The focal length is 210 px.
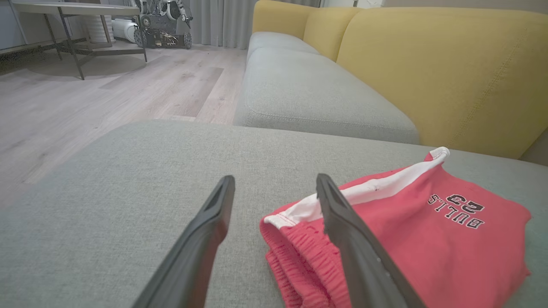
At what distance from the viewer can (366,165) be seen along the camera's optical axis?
1.067 feet

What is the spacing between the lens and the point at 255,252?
19.0 centimetres

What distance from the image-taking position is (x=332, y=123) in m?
0.573

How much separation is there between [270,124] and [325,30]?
154.8 cm

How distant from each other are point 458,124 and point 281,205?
2.071 feet

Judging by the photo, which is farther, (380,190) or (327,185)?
(380,190)

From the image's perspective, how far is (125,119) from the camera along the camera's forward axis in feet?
3.541

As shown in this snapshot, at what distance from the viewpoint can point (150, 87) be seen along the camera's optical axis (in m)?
1.488

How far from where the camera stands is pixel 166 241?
0.619ft

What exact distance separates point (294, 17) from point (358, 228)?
9.466 feet

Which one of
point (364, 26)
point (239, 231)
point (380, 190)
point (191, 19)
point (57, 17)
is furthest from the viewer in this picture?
point (191, 19)

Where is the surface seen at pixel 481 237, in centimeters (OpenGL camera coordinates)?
(21.5, -7.7, -20.6)

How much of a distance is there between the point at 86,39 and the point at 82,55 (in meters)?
0.907

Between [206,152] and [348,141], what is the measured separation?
0.869 ft

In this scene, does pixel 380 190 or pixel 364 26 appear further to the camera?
pixel 364 26

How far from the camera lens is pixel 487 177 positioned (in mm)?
344

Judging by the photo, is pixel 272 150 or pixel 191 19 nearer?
pixel 272 150

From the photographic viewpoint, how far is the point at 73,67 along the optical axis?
1643mm

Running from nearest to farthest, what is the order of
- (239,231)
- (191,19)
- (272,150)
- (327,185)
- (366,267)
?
1. (366,267)
2. (327,185)
3. (239,231)
4. (272,150)
5. (191,19)

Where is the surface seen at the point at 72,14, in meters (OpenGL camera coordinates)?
(-1.352, 1.000, -1.301)

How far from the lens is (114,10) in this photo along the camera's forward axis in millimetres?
1510

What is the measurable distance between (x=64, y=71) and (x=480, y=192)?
243.6 cm

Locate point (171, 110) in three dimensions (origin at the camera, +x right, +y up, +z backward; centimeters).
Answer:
(-61.3, 31.5, -124.0)
